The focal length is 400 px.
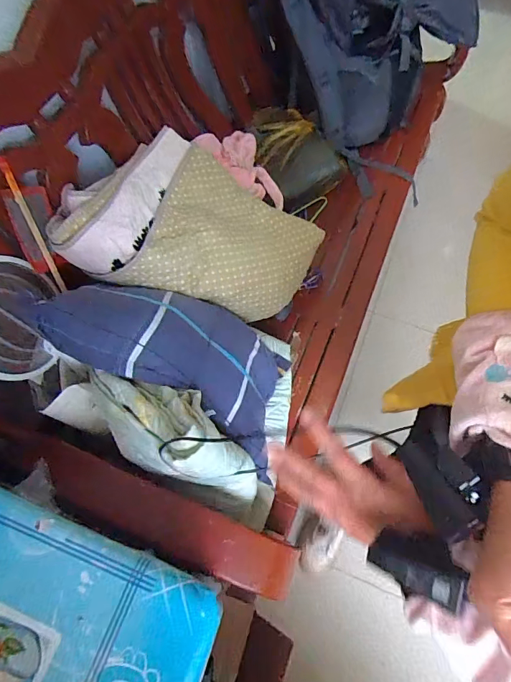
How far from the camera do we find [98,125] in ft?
2.786

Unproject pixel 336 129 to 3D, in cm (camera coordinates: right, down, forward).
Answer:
(24.8, -64.9, 123.3)

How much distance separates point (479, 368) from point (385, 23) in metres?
1.306

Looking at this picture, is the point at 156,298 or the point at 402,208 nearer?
the point at 156,298

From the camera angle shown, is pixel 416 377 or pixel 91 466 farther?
pixel 91 466

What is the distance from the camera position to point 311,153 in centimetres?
120.9

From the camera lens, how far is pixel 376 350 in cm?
118.0

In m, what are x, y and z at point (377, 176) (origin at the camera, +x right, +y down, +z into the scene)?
(0.387, -0.522, 1.278)

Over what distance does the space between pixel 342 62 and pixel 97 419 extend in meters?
1.127

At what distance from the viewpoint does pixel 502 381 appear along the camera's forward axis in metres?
0.279

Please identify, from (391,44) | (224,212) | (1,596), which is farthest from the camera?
(391,44)

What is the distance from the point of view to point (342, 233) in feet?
3.872

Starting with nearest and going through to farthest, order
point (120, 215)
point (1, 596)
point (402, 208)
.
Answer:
point (1, 596)
point (120, 215)
point (402, 208)

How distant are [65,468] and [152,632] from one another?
0.306 metres

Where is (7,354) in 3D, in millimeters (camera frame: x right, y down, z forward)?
(-458, 25, 742)

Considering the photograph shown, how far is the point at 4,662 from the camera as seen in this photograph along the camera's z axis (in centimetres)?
46.3

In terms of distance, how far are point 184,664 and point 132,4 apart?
1201 mm

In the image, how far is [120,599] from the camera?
1.578 feet

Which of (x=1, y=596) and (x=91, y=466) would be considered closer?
(x=1, y=596)

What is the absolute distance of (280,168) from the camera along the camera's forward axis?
1.188 m

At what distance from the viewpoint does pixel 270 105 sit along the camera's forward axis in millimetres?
1251

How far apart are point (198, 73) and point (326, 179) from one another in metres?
0.469

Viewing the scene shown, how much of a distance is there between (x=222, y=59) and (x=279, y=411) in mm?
1033
